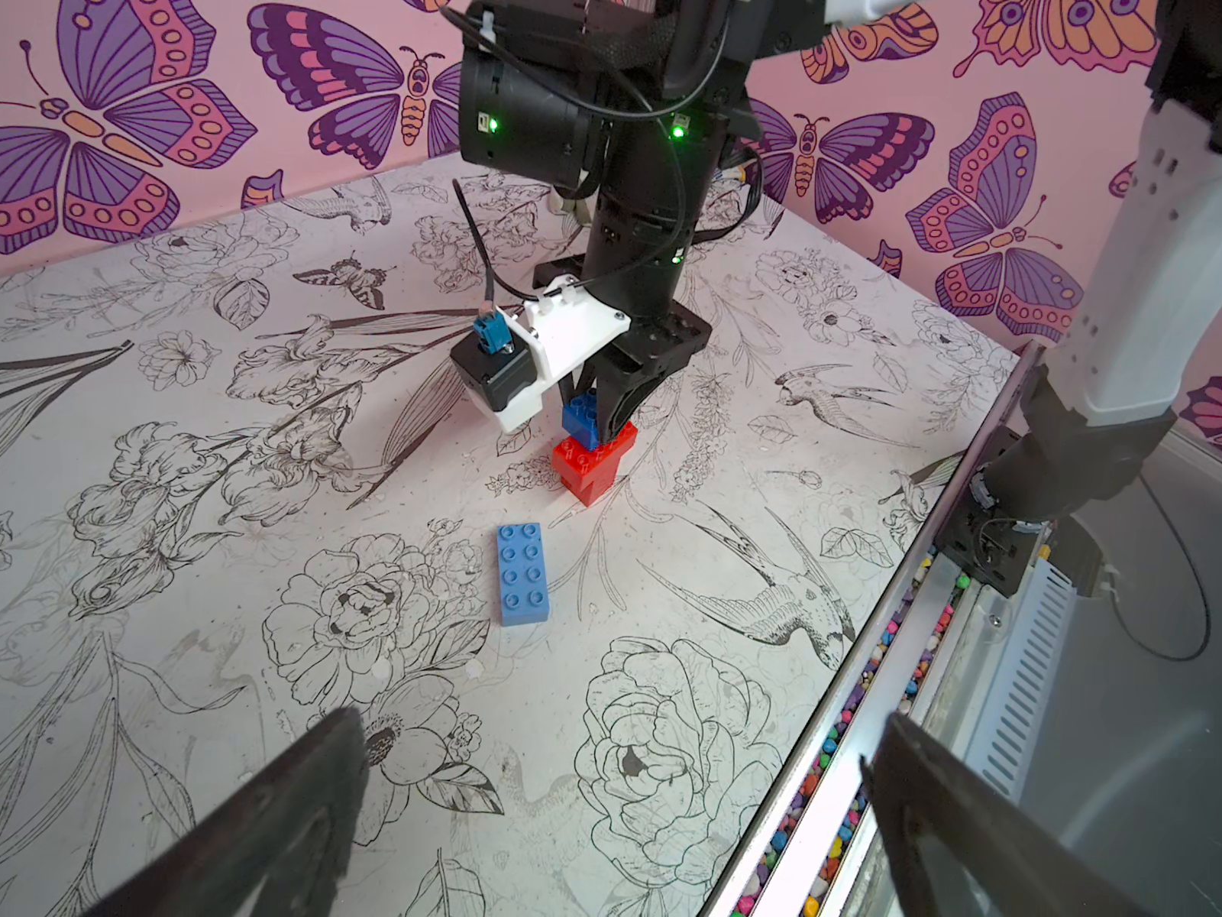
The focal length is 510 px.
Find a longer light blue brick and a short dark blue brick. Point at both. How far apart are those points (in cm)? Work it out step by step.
Longer light blue brick: at (523, 574), depth ≈ 35.6 cm
Short dark blue brick: at (581, 417), depth ≈ 36.8 cm
Difference in the image plane ≈ 10.9 cm
Depth difference = 36.8 - 35.6 = 1.2 cm
Total distance = √(difference in the image plane² + depth difference²) = √(10.9² + 1.2²) = 11.0 cm
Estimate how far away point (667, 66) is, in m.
0.21
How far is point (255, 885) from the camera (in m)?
0.07
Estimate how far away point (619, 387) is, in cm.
30.8
